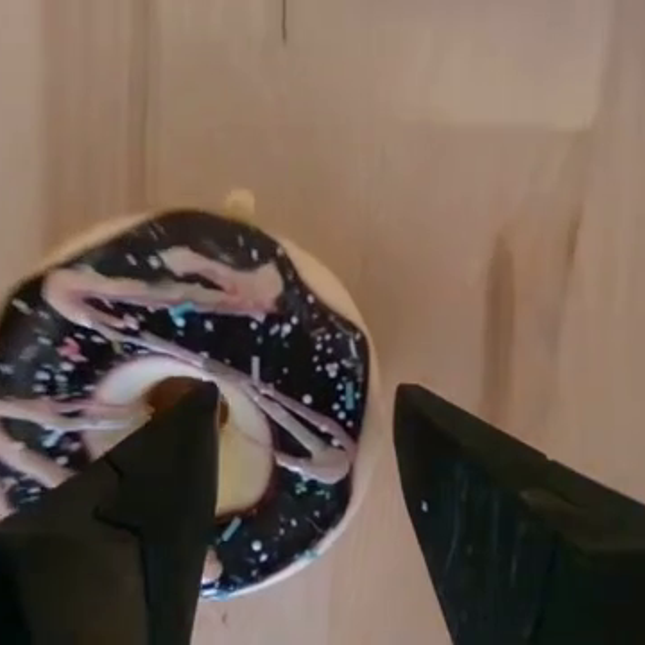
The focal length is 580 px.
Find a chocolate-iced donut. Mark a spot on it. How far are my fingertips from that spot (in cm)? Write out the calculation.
Where the fingertips would meet: pixel (315, 421), depth ≈ 10.9 cm
Chocolate-iced donut: pixel (174, 301), depth ≈ 10.4 cm
Ahead = object depth - fingertip depth = 10.4 - 10.9 = -0.5 cm
Right of the fingertips ≈ -2.6 cm
Down from the fingertips ≈ -2.2 cm
Distance = √(ahead² + right² + down²) = √((-0.5)² + (-2.6)² + (-2.2)²) = 3.4 cm
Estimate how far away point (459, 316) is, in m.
0.14
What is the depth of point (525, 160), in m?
0.13
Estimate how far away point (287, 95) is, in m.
0.12
